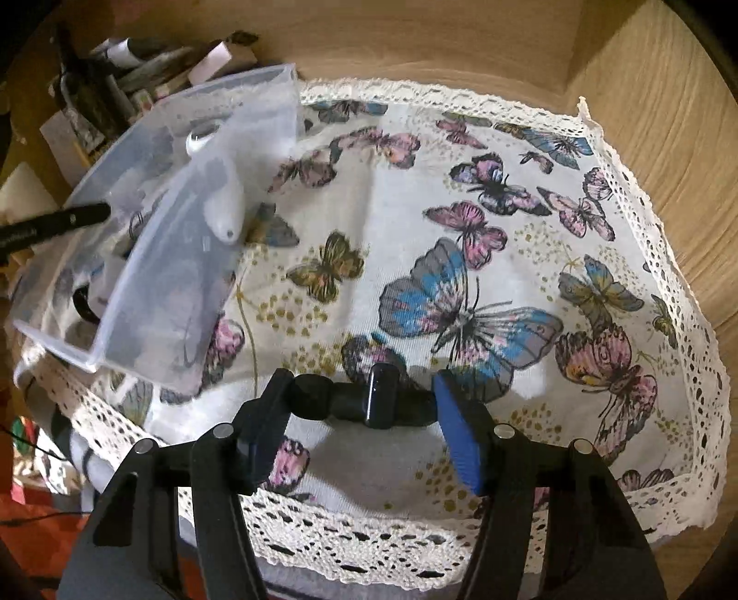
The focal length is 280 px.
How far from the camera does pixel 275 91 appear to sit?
6.49 inches

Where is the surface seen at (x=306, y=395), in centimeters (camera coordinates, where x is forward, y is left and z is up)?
(10.6, 2.2, -3.5)

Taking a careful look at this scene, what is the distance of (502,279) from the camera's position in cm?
14.6

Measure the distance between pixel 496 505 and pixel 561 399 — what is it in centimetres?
9.2

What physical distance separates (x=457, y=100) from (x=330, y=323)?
279 mm

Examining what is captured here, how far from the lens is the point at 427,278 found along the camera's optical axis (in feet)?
0.49

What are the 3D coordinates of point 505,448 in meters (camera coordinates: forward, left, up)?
(0.065, -0.040, -0.040)

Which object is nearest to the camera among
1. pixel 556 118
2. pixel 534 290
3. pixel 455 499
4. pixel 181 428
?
pixel 455 499

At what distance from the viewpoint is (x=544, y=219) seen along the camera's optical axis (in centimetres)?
16.9

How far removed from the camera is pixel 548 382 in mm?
114

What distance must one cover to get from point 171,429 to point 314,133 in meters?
0.26

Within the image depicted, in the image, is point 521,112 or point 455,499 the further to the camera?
point 521,112

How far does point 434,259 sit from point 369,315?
0.05 m

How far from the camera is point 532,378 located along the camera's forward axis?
11.7 centimetres

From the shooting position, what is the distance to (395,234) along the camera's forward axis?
0.546 feet

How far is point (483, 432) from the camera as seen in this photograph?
73mm

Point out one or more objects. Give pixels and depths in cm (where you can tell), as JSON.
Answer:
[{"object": "cloth", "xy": [461, 277], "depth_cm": 14.9}, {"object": "bin", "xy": [152, 286], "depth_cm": 9.1}, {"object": "magnifier handle", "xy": [226, 203]}]
